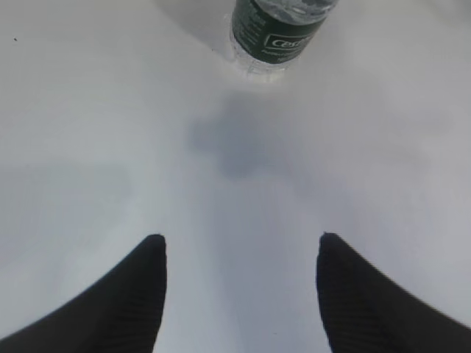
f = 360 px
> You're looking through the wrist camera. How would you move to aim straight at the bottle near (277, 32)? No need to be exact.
0.02 m to the right and 0.07 m up
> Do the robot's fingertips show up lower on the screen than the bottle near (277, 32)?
yes
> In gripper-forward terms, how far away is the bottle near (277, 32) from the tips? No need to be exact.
0.11 m
